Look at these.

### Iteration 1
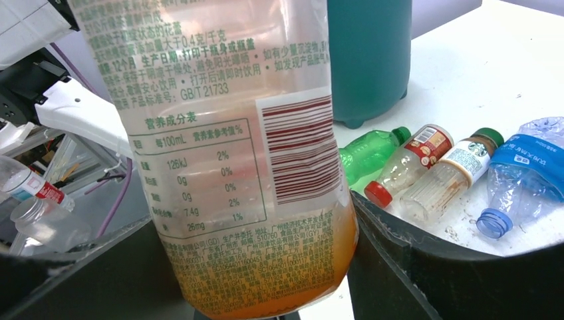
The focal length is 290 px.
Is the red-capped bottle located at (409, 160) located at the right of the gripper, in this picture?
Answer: Yes.
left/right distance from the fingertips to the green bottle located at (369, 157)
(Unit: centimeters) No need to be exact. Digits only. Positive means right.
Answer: +14
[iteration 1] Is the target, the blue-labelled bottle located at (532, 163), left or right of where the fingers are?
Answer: right

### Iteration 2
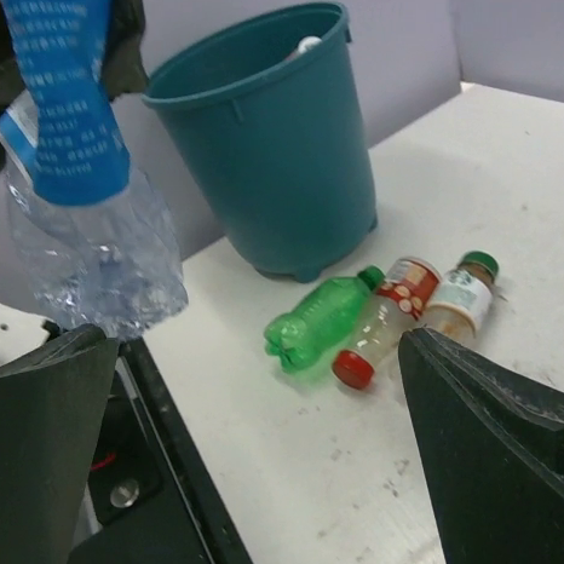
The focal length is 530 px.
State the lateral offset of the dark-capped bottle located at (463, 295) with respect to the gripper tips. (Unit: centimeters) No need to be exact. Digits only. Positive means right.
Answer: +19

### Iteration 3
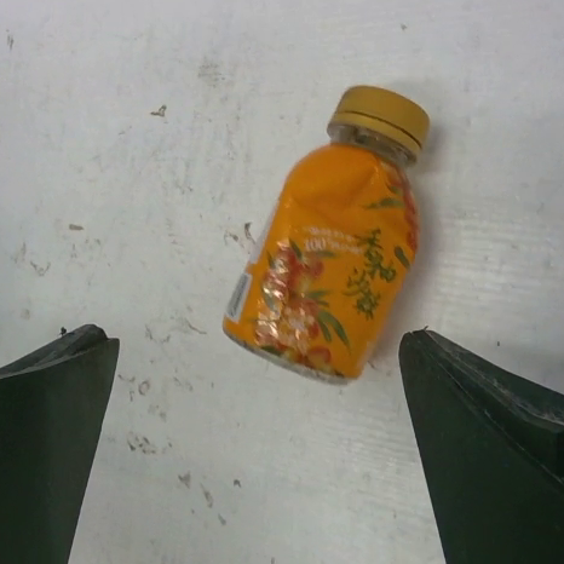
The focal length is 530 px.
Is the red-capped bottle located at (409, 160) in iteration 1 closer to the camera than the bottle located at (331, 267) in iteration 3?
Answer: No.
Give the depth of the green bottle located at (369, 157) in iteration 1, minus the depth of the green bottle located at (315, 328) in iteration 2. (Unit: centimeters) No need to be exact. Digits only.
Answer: -9
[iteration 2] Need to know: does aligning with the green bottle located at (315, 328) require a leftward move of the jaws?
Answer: No.
